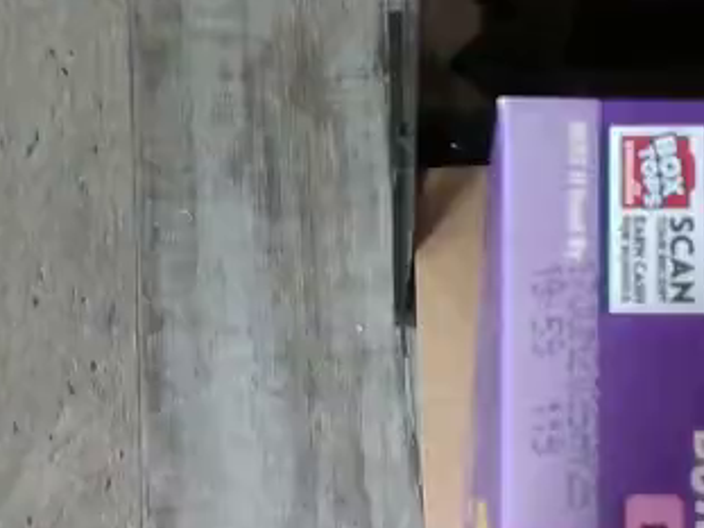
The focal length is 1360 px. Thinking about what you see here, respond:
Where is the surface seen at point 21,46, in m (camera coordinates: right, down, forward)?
(-0.111, -0.073, 0.478)

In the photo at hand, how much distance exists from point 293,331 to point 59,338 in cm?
7.6

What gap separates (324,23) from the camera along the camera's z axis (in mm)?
479

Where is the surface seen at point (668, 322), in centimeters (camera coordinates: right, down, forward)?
(4.0, 0.7, 17.1)

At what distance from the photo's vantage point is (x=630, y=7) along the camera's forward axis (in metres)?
0.34

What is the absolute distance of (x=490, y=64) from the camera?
0.33 m

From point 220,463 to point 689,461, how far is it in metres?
0.29

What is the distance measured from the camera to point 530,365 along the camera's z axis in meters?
0.17

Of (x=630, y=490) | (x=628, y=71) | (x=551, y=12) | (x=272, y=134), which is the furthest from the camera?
(x=272, y=134)

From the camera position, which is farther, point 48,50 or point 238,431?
point 48,50

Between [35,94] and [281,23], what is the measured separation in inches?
3.40

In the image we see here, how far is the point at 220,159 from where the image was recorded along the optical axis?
1.535 feet

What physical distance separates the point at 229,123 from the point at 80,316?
0.08 metres

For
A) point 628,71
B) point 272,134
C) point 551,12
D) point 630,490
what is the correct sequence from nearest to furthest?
point 630,490
point 551,12
point 628,71
point 272,134

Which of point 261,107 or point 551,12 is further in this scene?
point 261,107

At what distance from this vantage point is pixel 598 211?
0.575 ft

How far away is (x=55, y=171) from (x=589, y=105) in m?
0.32

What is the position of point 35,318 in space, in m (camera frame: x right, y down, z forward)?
(-0.104, 0.018, 0.456)

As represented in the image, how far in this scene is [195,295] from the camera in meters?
0.46

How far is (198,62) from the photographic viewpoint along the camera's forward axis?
476 millimetres

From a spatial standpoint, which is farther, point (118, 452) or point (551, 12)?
point (118, 452)

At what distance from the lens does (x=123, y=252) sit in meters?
0.46

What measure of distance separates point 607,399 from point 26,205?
329mm
